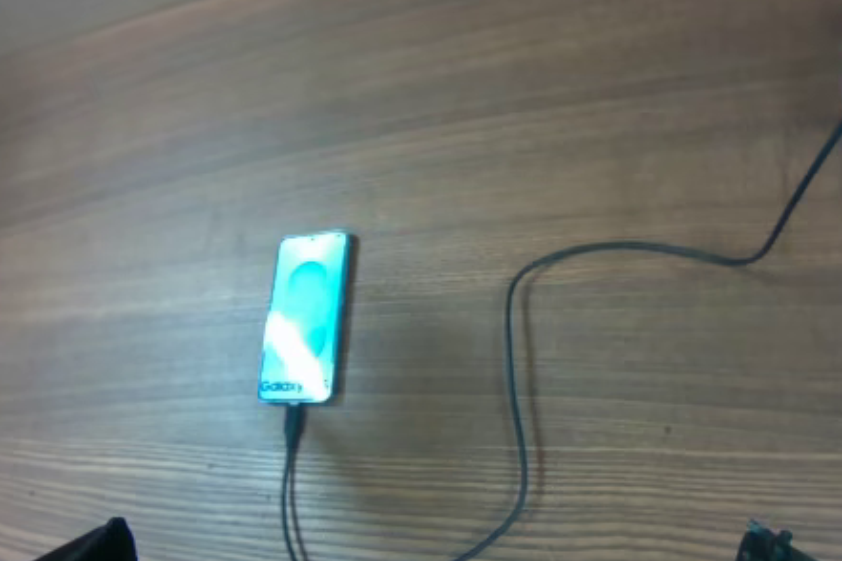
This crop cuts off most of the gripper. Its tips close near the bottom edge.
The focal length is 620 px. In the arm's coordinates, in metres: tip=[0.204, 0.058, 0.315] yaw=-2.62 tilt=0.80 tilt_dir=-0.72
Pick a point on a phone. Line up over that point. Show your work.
Phone: at (298, 371)
Spot straight below the gripper: (601, 543)
Offset right in the image ~ -0.227 m
Offset up in the image ~ 0.129 m
Image right, in the arm's axes = (cos(yaw), sin(yaw)) = (cos(-2.62), sin(-2.62)) = (-0.867, -0.498)
Image up, in the arm's axes = (-sin(yaw), cos(yaw)) = (0.498, -0.867)
Move = offset right * image right + offset up * image up = -0.227 * (-0.867, -0.498) + 0.129 * (0.498, -0.867) = (0.261, 0.001) m
New position = tip + move = (0.204, 0.058) + (0.261, 0.001) = (0.465, 0.059) m
Length of the move = sqrt(0.261**2 + 0.001**2) = 0.261 m
Lined up before moving (within 0.02 m)? 0.261 >= 0.02, so no
